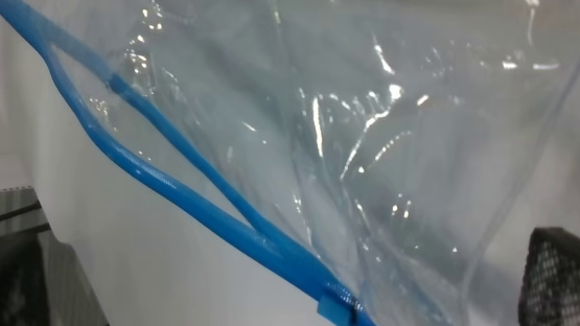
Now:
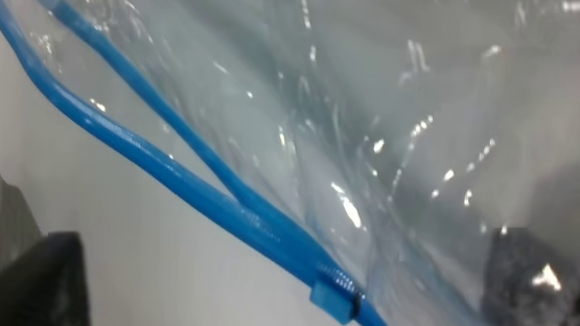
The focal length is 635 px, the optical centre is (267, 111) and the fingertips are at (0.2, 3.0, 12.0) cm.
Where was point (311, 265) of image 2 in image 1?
[318, 283]
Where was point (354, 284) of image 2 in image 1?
[351, 295]
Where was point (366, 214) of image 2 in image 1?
[351, 231]
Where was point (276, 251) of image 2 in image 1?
[289, 270]
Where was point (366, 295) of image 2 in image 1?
[360, 303]
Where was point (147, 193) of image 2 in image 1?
[189, 241]
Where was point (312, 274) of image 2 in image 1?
[319, 290]
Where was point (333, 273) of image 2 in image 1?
[336, 288]
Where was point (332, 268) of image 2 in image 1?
[335, 283]
